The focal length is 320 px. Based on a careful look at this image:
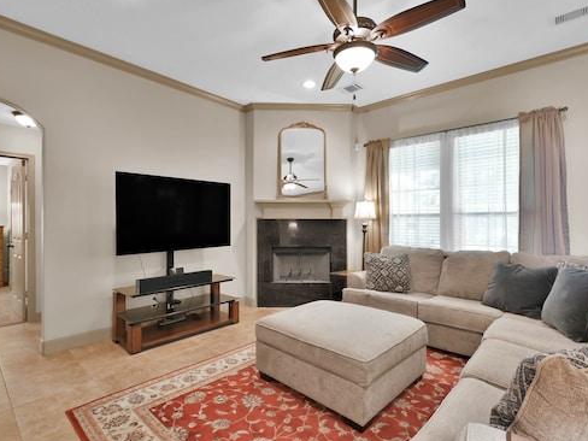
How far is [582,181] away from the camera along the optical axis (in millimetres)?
3333

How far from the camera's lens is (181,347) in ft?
10.1

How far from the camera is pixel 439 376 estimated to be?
2621mm

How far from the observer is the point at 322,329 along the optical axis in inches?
86.6

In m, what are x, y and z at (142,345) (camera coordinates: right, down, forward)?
(-1.45, 1.19, 2.98)

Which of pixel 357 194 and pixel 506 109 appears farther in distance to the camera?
pixel 357 194

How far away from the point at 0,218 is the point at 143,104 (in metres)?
5.21

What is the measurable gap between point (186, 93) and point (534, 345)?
418 centimetres

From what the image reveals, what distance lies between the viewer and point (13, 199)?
4.37m

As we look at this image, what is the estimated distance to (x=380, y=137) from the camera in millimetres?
4701

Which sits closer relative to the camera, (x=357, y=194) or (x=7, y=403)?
(x=7, y=403)

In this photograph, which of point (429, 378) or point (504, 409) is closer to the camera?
point (504, 409)

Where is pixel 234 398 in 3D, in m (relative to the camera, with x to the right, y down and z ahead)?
(-0.42, 1.25, 2.23)

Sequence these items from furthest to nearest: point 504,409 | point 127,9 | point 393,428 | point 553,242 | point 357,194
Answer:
point 357,194 > point 553,242 > point 127,9 > point 393,428 > point 504,409

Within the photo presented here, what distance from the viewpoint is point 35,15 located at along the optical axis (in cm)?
252

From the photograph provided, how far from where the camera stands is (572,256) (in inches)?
120

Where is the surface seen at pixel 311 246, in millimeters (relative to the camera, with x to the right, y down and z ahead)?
(237, 375, 4643)

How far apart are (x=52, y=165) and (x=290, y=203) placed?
2.81 metres

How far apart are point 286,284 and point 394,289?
1.56 metres

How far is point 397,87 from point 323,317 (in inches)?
125

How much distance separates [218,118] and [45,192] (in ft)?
7.52

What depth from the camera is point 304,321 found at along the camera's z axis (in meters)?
2.36

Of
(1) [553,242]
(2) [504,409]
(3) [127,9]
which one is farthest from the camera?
(1) [553,242]
